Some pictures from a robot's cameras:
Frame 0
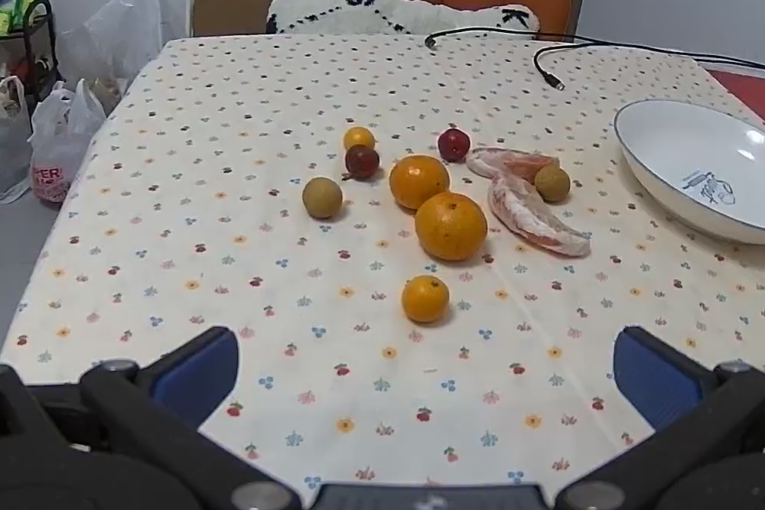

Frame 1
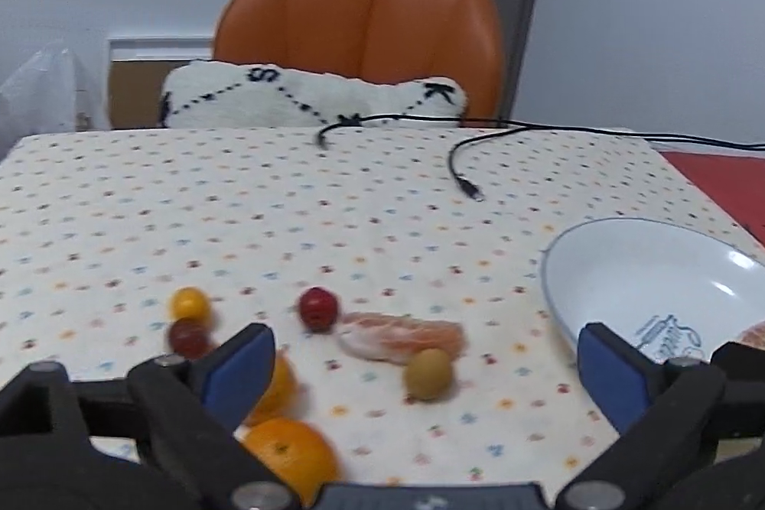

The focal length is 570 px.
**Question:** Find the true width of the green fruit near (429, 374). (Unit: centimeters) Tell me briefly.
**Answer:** 2.6 centimetres or so.

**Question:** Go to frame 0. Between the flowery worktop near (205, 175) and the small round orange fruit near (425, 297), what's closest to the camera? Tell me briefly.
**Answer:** The small round orange fruit is in front.

